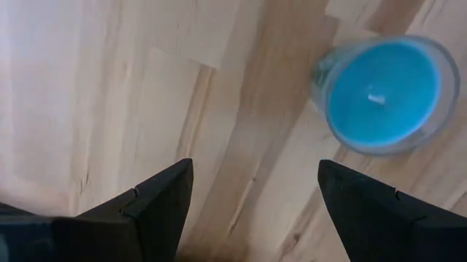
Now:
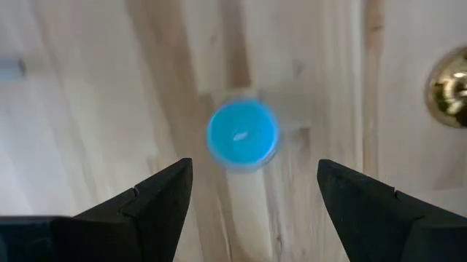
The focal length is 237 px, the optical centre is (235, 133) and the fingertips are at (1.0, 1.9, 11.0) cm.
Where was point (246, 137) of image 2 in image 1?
[384, 102]
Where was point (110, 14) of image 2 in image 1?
out of view
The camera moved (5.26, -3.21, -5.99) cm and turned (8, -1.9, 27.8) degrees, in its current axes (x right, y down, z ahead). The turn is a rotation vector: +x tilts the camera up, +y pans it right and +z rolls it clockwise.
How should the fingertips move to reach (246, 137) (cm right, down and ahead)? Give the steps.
In image 1: (384, 102)
Lens distortion: small
With the camera's turn undone = (384, 102) rotated by (-8, 1.9, -27.8) degrees = (367, 67)
Parallax in x = 367 - 246 = 121 px
Pixels from centre = 367 - 235 = 132 px
Depth = (focal length · move right - pixels from centre · move ahead) / parallax = (237 · 5.26 - 132 · (-5.99)) / 121 = (1246.62 - (-790.68)) / 121 = 2037.3 / 121 = 16.8 cm
Right of the camera = (x - centre x) · depth / focal length = (246 - 235) · 16.8 / 237 = 0.8 cm
Down from the camera = (y - centre y) · depth / focal length = (137 - 133) · 16.8 / 237 = 0.3 cm
Offset = (right, down, depth) - fingertips = (0.8, 0.3, 16.8) - (1.0, 1.9, 11.0) = (-0.2, -1.6, 5.8) cm
Between the fingers? no
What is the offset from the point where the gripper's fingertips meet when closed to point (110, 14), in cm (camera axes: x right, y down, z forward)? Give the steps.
In image 1: out of view, so can't triangulate
Depth ≈ 18.5 cm
Right of the camera ≈ -9.9 cm
Down from the camera ≈ -9.4 cm
Offset = (right, down, depth) - fingertips = (-9.9, -9.4, 18.5) - (1.0, 1.9, 11.0) = (-10.9, -11.3, 7.5) cm
Between the fingers? no
